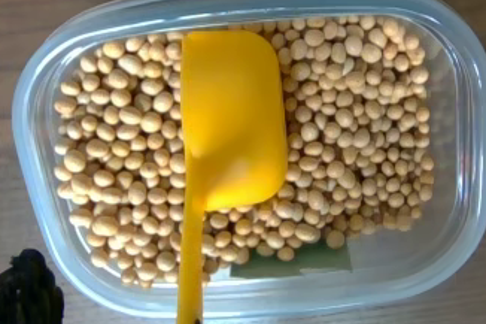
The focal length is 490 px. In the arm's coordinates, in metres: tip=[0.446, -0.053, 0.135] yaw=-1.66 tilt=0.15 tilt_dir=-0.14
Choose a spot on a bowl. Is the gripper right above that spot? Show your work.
Bowl: at (401, 262)
Where the gripper would land: (282, 159)
Gap right in the image ≈ 0.045 m
Gap up in the image ≈ -0.047 m
Image right, in the arm's axes = (cos(yaw), sin(yaw)) = (cos(-1.66), sin(-1.66)) = (-0.089, -0.996)
Image up, in the arm's axes = (-sin(yaw), cos(yaw)) = (0.996, -0.089)
Move = gap right × image right + gap up × image up = 0.045 × (-0.089, -0.996) + (-0.047) × (0.996, -0.089) = (-0.051, -0.041) m
New position = tip + move = (0.446, -0.053) + (-0.051, -0.041) = (0.395, -0.094) m
Distance to move = √((-0.051)² + (-0.041)²) = 0.065 m
Lined up (within 0.02 m)? 0.065 ≥ 0.02, so no
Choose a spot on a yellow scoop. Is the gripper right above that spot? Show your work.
Yellow scoop: at (233, 105)
Where the gripper would land: (282, 159)
Gap right in the image ≈ -0.016 m
Gap up in the image ≈ 0.019 m
Image right, in the arm's axes = (cos(yaw), sin(yaw)) = (cos(-1.66), sin(-1.66)) = (-0.089, -0.996)
Image up, in the arm's axes = (-sin(yaw), cos(yaw)) = (0.996, -0.089)
Move = gap right × image right + gap up × image up = -0.016 × (-0.089, -0.996) + 0.019 × (0.996, -0.089) = (0.020, 0.014) m
New position = tip + move = (0.446, -0.053) + (0.020, 0.014) = (0.466, -0.039) m
Distance to move = √(0.020² + 0.014²) = 0.024 m
Lined up (within 0.02 m)? 0.024 ≥ 0.02, so no
